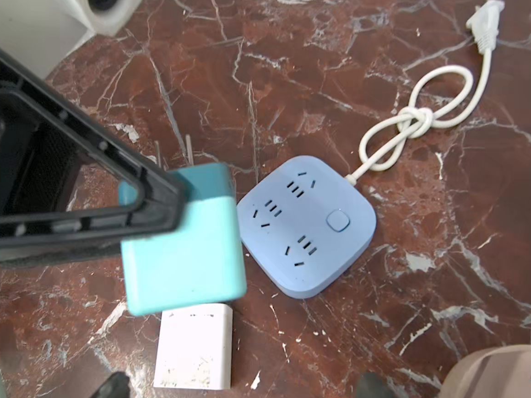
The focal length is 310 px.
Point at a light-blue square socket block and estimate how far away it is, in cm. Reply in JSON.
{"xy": [184, 266], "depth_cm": 10.2}
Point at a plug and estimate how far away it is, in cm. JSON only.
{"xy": [484, 19], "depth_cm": 31.5}
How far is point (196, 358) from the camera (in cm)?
22.8
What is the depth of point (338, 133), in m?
0.321
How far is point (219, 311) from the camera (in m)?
0.239
